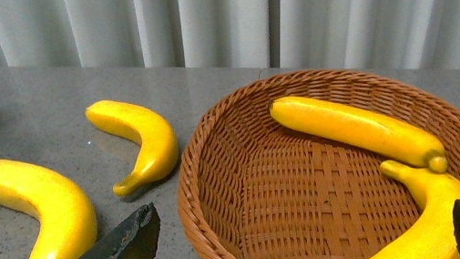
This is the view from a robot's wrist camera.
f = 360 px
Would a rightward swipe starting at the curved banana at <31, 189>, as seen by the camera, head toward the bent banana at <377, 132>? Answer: Yes
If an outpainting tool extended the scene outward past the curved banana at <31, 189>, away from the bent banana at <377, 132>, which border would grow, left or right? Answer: Left
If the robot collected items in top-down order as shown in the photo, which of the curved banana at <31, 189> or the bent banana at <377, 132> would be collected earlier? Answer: The bent banana
